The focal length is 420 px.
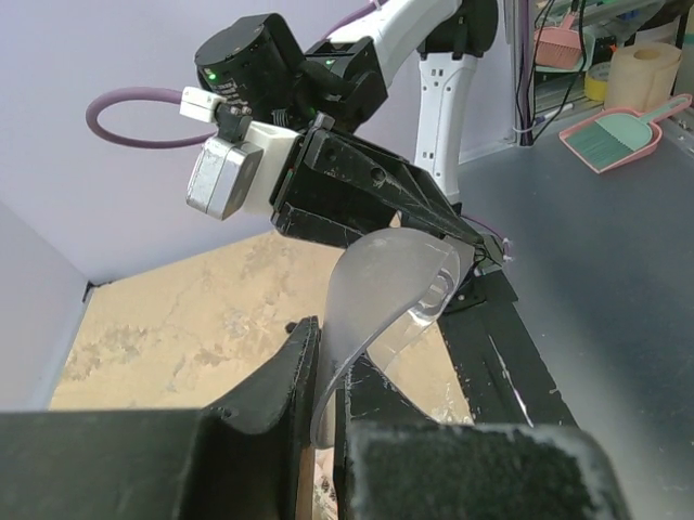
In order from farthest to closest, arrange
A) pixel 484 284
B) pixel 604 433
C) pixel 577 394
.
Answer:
pixel 484 284, pixel 577 394, pixel 604 433

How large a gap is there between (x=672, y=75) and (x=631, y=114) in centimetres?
8.3

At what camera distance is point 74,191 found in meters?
0.842

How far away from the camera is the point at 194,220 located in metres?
0.925

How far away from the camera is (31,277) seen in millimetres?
850

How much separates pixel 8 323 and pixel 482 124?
98.6cm

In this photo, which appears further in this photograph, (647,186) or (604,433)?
(647,186)

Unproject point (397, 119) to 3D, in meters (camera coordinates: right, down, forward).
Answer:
(0.087, -0.287, 0.841)

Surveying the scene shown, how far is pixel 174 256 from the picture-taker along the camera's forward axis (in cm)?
98.3

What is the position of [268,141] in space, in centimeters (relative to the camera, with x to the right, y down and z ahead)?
(-5.1, -7.3, 25.3)

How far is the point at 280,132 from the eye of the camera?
0.853ft

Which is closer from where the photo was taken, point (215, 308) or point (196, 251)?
point (215, 308)

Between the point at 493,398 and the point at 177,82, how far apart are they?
0.715 meters

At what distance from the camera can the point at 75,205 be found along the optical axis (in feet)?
2.835

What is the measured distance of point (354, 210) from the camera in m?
0.293

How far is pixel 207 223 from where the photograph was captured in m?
0.933

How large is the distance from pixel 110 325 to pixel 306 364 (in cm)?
90.1

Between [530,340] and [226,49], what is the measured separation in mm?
507

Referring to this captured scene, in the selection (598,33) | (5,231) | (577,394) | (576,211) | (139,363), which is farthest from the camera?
(598,33)

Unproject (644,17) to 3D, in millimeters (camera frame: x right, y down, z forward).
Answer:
(804, -680, 1157)

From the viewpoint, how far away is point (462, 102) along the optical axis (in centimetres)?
54.7

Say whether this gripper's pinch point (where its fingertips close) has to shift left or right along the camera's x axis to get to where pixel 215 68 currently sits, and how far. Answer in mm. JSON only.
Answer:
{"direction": "left", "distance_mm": 86}

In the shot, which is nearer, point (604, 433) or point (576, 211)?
point (604, 433)

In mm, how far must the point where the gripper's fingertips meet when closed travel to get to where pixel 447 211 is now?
164

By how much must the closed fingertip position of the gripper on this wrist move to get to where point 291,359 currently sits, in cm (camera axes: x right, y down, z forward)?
(-0.8, 0.0, -4.1)

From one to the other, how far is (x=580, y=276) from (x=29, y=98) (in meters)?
0.944

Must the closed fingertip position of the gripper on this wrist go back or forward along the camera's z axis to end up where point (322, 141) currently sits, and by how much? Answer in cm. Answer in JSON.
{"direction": "forward", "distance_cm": 9.9}
